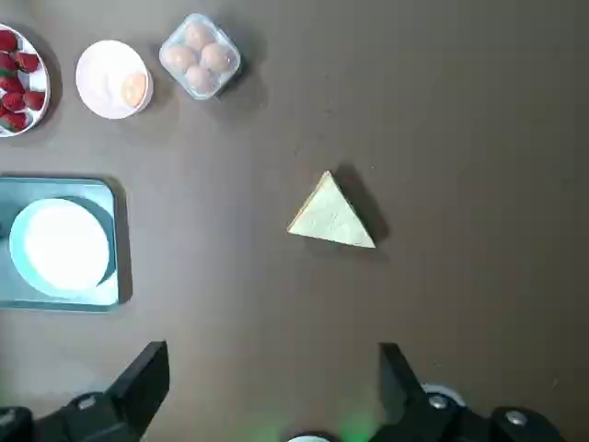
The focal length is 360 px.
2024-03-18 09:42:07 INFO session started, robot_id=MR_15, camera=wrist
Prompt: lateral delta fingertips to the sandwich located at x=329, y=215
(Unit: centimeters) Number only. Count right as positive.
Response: 6.1

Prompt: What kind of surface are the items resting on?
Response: A plain grey-brown tabletop.

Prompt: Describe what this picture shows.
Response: Black gripper fingers reach in over a grey-brown surface holding a triangular sandwich-like wedge, a clear pack of eggs, a white bowl with an egg-like item in it, a dish of red berries, and a blue-green tray with a round bowl on it.

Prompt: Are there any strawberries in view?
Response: Yes, at the upper left.

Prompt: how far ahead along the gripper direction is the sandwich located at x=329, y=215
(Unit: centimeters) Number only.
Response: 43.0

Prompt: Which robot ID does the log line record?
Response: The log line records the robot ID MR_15.

